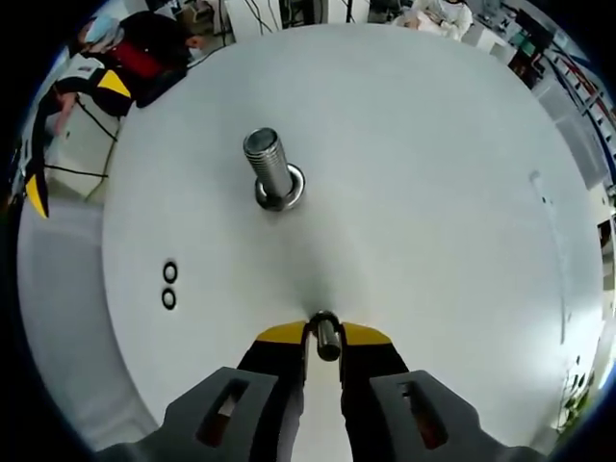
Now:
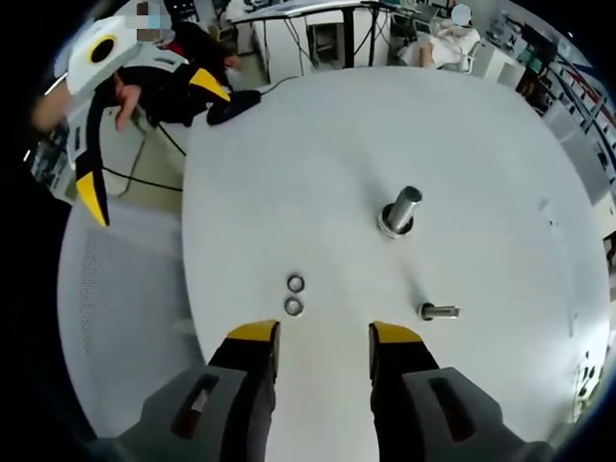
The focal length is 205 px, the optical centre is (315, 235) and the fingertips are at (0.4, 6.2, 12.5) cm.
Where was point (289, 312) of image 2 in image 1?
[166, 305]
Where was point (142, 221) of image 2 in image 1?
[73, 214]
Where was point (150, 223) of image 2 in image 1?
[81, 213]
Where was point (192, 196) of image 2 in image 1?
[115, 184]
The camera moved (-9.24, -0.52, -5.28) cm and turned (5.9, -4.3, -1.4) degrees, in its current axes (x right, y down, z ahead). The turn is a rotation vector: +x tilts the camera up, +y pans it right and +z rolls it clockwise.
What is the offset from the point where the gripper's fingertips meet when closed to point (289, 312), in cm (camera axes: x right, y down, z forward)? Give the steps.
Match in image 1: (166, 305)
Lens distortion: too large to triangulate
Depth by eye ≈ 19.1 cm
Right of the camera ≈ -2.5 cm
Down from the camera ≈ 7.6 cm
From the fingertips = (right, down, depth) − fingertips = (-2.5, 7.6, 19.1) − (0.4, 6.2, 12.5) = (-2.9, 1.4, 6.6) cm
Is that point where the fingertips would close? no
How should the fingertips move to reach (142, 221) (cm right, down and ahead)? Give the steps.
Match in image 1: (73, 214)
Lens distortion: too large to triangulate
Depth by eye ≈ 19.9 cm
Right of the camera ≈ -22.8 cm
Down from the camera ≈ -1.8 cm
From the fingertips = (right, down, depth) − fingertips = (-22.8, -1.8, 19.9) − (0.4, 6.2, 12.5) = (-23.2, -8.0, 7.4) cm
Is that point where the fingertips would close? no
